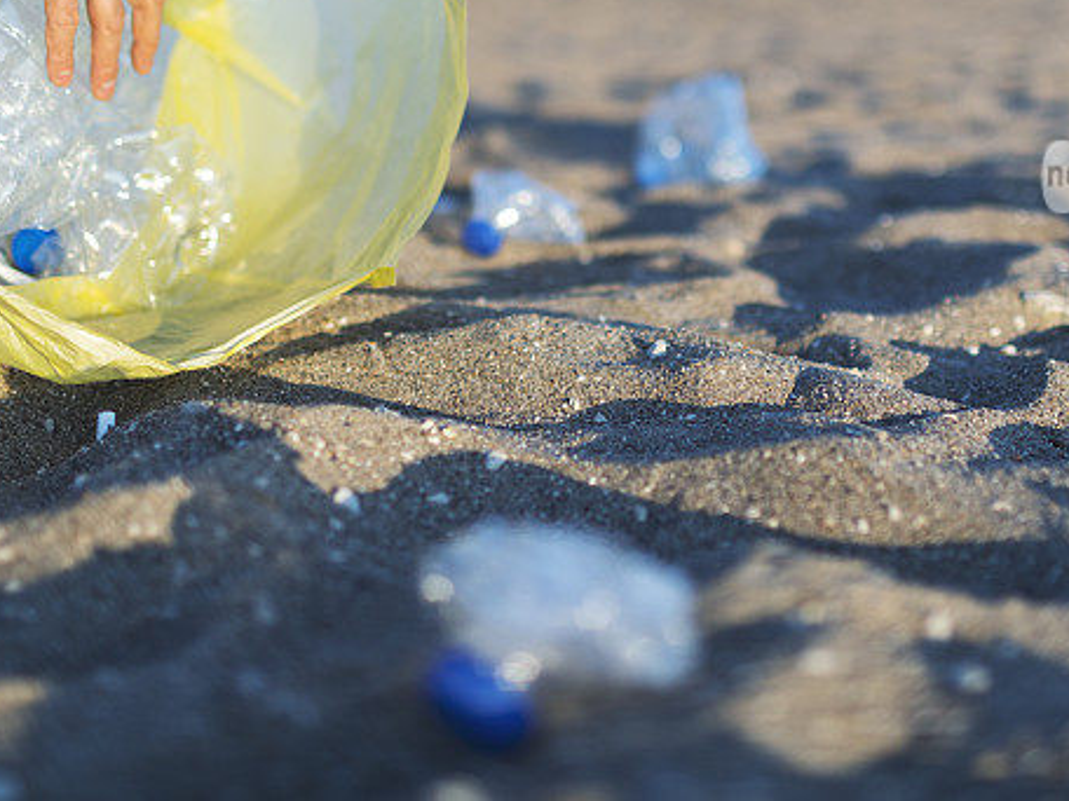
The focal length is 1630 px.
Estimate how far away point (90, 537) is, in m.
0.610
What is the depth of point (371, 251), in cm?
87.5
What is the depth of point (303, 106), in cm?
92.1
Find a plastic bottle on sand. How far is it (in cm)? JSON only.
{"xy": [699, 137], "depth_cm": 143.3}
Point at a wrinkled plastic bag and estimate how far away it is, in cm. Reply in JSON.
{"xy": [244, 17], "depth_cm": 95.8}
